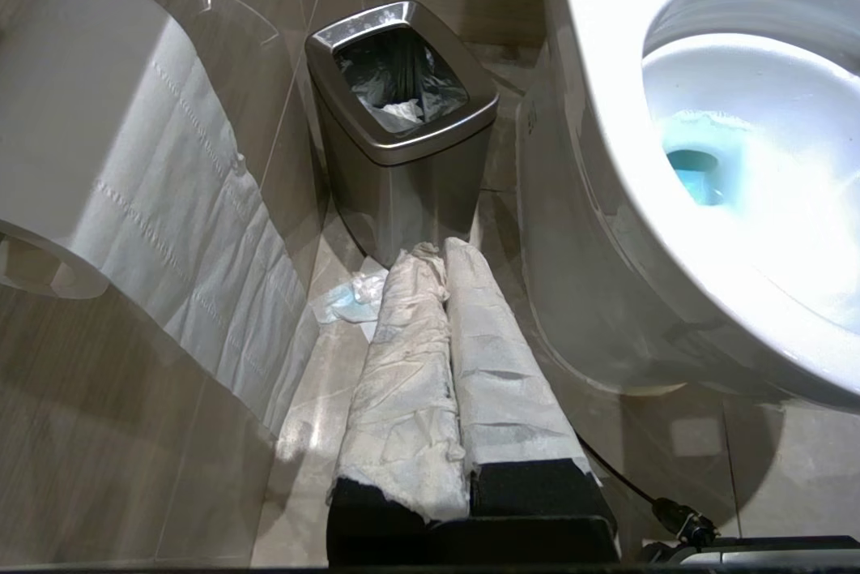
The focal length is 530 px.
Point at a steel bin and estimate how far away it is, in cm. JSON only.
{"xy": [400, 137], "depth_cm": 59.7}
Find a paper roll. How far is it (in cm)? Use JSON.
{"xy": [56, 152], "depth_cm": 17.0}
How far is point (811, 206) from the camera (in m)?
0.54
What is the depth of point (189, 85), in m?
0.22
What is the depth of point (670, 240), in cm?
37.1
